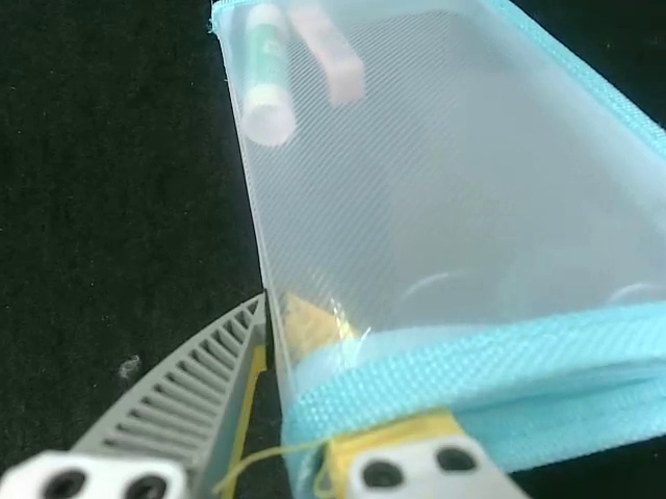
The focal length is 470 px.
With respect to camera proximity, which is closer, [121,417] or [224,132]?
[121,417]

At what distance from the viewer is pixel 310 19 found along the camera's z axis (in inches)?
10.16

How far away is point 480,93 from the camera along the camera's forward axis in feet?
0.714

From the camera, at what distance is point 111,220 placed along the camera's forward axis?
280mm

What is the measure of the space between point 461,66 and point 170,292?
0.201m

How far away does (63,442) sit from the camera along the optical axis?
268 mm

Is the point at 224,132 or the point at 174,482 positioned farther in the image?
the point at 224,132

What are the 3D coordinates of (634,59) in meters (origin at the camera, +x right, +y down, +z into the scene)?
(0.187, -0.118, 0.292)

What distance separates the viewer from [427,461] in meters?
0.071

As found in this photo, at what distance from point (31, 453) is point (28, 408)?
0.084 feet

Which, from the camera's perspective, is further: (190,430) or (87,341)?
(87,341)

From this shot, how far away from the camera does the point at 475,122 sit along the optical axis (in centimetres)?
21.0

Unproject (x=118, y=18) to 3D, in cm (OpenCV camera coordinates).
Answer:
(-13.5, -14.6, 29.7)

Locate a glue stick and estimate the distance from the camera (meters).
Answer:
[266, 68], 0.235 meters

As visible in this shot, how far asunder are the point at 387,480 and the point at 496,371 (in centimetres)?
2.9

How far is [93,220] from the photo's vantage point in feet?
0.917

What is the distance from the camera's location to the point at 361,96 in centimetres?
22.4

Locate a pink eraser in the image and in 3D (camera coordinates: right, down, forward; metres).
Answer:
[329, 53], at (-0.002, -0.099, 0.238)

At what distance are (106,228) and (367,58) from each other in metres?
0.178
